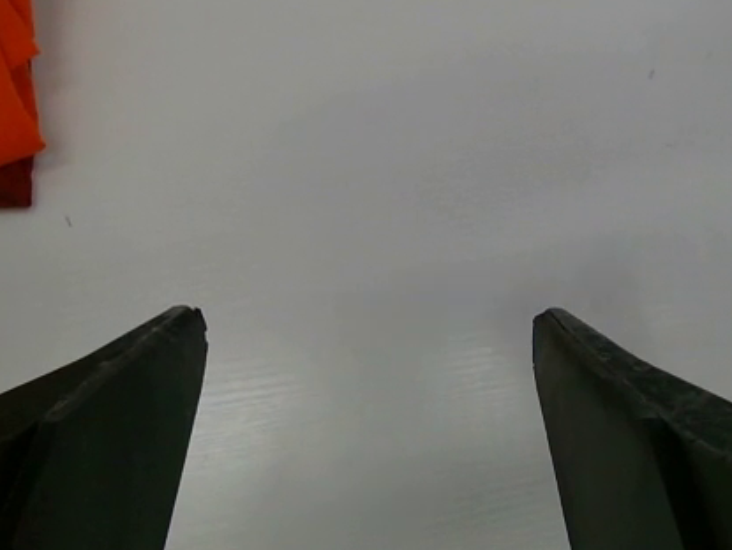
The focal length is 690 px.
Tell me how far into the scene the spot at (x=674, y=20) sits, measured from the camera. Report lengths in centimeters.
Around 44.1 cm.
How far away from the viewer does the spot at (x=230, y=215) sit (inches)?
Somewhere near 15.3 in.
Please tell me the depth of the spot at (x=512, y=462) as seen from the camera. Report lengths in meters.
Its depth is about 0.367 m.
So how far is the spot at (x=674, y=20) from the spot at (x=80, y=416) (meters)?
Somewhere around 0.464 m.
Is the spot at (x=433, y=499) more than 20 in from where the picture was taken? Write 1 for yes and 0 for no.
0
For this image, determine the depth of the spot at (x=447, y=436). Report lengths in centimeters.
I'd estimate 36.8 cm.
